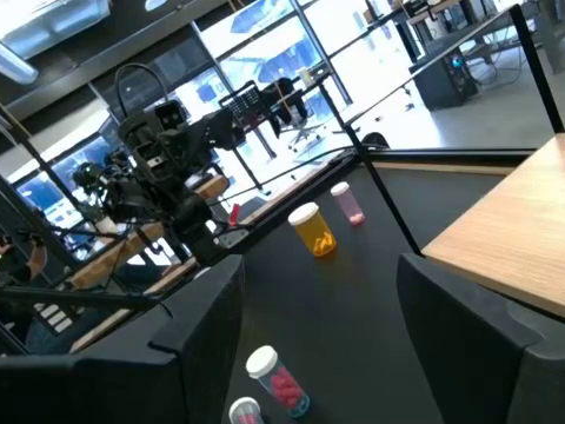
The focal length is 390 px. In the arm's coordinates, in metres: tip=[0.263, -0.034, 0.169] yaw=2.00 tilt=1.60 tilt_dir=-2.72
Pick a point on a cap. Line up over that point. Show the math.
Cap: pixel (263, 359)
Going straight down, the gripper lands: below the picture
Offset right in the picture ≈ -0.111 m
Offset up in the picture ≈ 0.156 m
Picture right, in the arm's axes = (cos(yaw), sin(yaw)) = (cos(2.00), sin(2.00)) = (-0.416, 0.909)
Picture up, in the arm's axes = (-sin(yaw), cos(yaw)) = (-0.909, -0.416)
Move = offset right * picture right + offset up * picture up = -0.111 * (-0.416, 0.909) + 0.156 * (-0.909, -0.416) = (-0.096, -0.166) m
Target = tip + move = (0.263, -0.034) + (-0.096, -0.166) = (0.167, -0.200) m
Length of the move = sqrt((-0.096)^2 + (-0.166)^2) = 0.192 m
Lined up already (within 0.02 m)? 0.192 >= 0.02, so no
